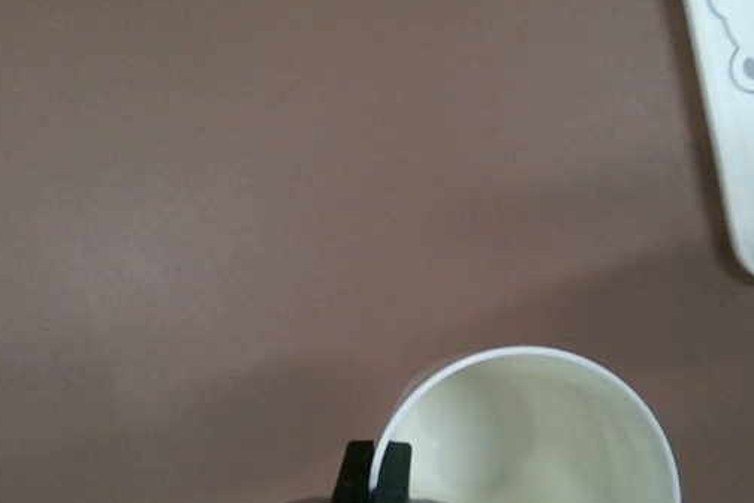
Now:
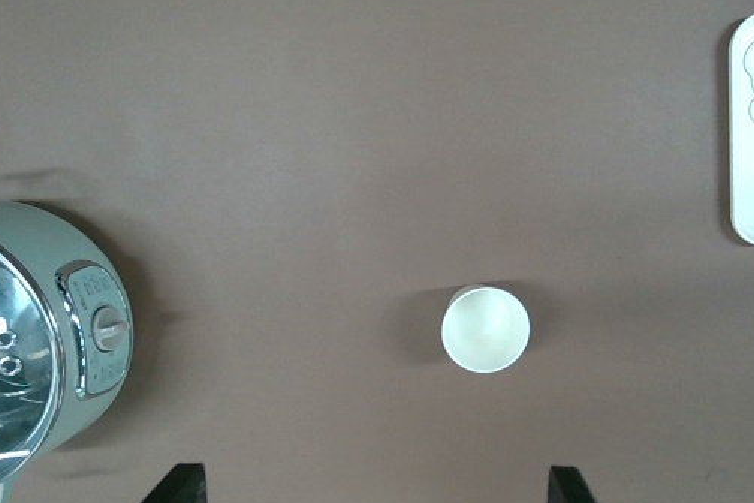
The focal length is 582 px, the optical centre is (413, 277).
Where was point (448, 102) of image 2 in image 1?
[245, 135]
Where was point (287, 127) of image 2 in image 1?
out of view
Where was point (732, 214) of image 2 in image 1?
[734, 241]
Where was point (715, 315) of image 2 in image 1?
[735, 402]
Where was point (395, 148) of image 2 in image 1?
[175, 221]
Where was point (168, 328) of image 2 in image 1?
out of view
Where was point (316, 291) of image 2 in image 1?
[91, 465]
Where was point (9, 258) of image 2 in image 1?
out of view
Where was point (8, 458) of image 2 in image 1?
out of view
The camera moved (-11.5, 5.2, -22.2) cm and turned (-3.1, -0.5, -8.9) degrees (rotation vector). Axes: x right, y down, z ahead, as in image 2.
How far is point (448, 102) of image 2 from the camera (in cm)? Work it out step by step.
In image 1: (245, 135)
Lens distortion: small
Corrected for the turn = (245, 135) rotated by (3.1, 0.5, 8.9) degrees = (275, 77)
Shift in x = 275 - 448 = -173 px
Pixels from centre = 275 - 413 = -138 px
Depth = (focal length * move right - pixels from centre * move ahead) / shift = (582 * (-11.5) - (-138) * (-22.2)) / (-173) = (-6693 - 3063.6) / (-173) = -9756.6 / (-173) = 56.4 cm
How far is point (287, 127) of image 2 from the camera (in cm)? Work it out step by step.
In image 1: out of view, so can't triangulate
Depth by eye: about 56.7 cm
